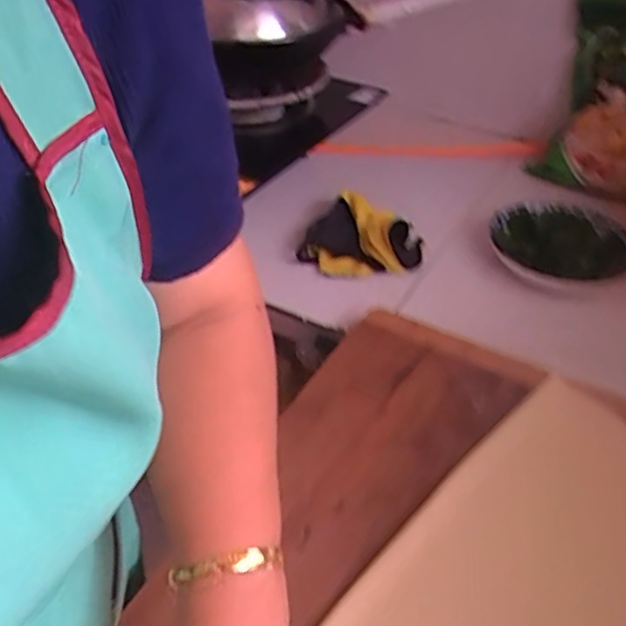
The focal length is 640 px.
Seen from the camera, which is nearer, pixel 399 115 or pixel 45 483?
pixel 45 483

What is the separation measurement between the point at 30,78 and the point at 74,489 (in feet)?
0.39

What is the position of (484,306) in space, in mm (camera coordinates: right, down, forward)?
(236, -9, 880)

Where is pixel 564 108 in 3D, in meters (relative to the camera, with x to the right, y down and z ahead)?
(0.392, -0.319, 0.999)

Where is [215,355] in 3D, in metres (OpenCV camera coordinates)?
(-0.052, 0.022, 0.338)

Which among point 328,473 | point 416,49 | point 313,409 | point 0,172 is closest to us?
point 0,172

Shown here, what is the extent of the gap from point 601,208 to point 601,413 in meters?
0.43

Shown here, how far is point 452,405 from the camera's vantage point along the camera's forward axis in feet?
2.02

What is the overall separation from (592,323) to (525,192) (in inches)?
9.96

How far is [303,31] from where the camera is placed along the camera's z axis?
0.85 m

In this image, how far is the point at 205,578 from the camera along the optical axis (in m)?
0.32

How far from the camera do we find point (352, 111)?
1.01m

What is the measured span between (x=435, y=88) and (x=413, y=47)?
3.00 inches

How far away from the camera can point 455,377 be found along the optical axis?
643 millimetres

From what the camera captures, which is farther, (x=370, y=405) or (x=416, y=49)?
(x=416, y=49)

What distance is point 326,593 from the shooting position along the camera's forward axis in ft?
1.59

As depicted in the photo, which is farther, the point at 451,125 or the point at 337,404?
the point at 451,125

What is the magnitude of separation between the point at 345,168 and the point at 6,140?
3.191 ft

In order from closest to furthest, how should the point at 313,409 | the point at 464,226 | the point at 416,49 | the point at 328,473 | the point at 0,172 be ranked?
1. the point at 0,172
2. the point at 328,473
3. the point at 313,409
4. the point at 464,226
5. the point at 416,49

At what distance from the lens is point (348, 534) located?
0.50 meters

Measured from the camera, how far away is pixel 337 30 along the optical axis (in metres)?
0.88

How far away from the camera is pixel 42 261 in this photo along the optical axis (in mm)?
176
